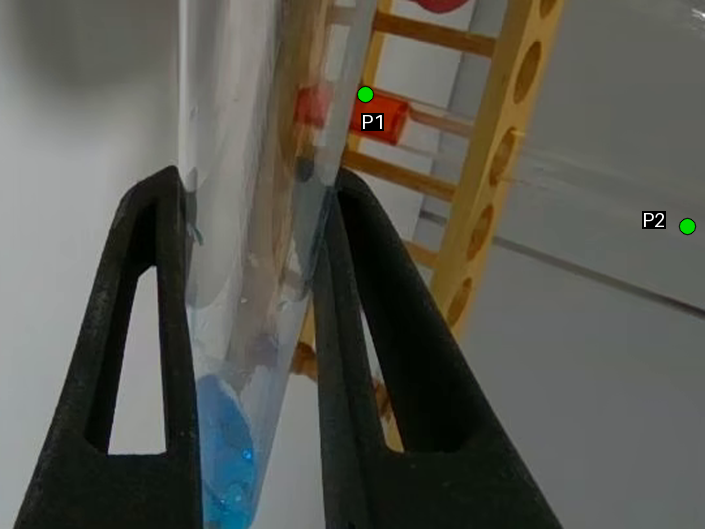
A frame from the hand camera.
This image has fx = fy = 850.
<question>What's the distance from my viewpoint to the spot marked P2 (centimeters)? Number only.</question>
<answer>49.2</answer>
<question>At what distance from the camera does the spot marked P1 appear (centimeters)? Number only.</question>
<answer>32.9</answer>
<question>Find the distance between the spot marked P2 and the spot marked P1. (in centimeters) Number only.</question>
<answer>23.8</answer>
